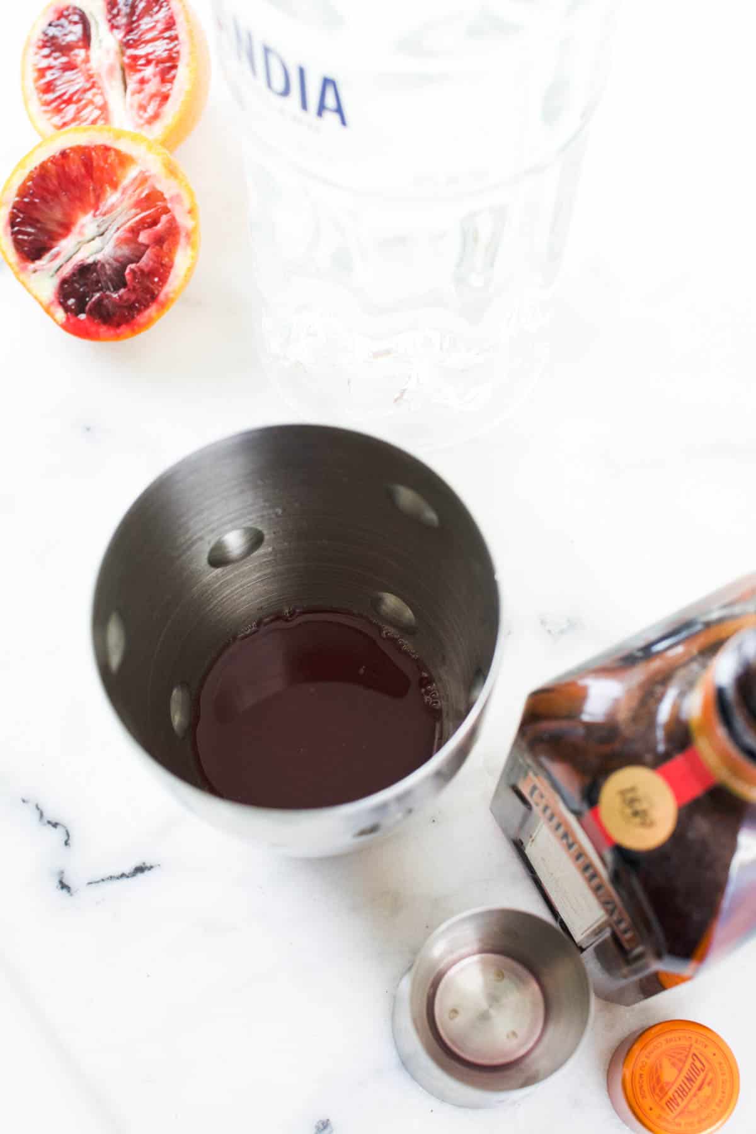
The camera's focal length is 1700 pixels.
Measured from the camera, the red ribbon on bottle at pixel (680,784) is 14.6 inches away.
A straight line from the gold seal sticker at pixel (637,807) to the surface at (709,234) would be 9.4 inches long.
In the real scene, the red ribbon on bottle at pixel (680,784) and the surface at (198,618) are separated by 5.9 inches, point to point.
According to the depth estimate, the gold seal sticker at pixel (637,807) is 14.8 inches from the camera.
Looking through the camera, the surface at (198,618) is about 18.2 inches away.
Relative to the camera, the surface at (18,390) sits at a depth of 20.6 inches.
